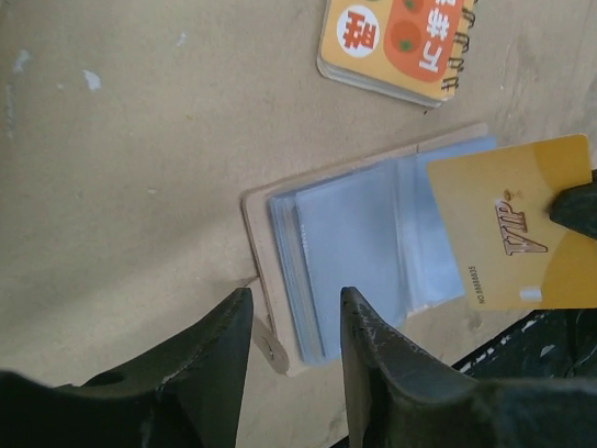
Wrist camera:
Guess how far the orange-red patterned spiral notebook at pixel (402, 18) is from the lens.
Roughly 0.200 m from the viewpoint.

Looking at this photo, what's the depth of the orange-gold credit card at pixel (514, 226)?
It's 0.160 m away.

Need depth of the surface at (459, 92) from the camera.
Roughly 0.241 m.

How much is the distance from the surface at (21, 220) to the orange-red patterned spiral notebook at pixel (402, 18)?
Roughly 0.184 m in a straight line.

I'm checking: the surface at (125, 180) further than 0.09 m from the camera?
Yes.

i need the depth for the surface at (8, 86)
Its depth is about 0.150 m.

